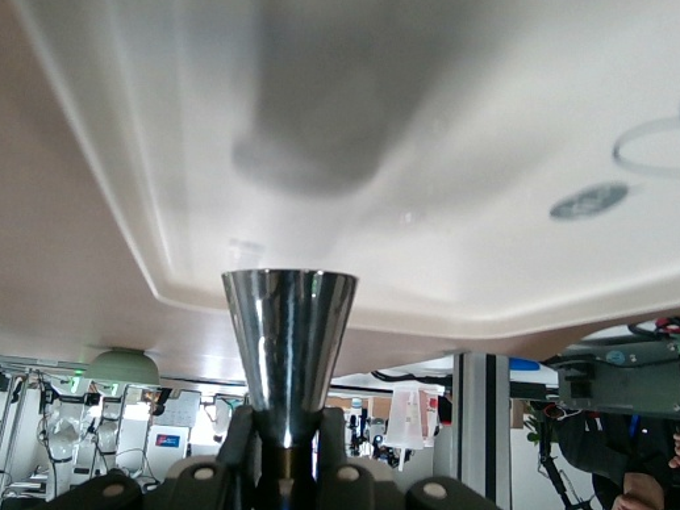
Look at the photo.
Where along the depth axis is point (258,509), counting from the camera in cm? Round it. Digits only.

13

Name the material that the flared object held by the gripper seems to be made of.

Shiny, polished metal

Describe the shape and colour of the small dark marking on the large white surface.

It is a grey oval with some lighter detail inside it.

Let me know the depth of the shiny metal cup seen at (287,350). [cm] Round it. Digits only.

13

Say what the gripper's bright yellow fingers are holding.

The gripper's fingers are black, not yellow, and they are holding a flared cup.

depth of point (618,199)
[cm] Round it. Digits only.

16

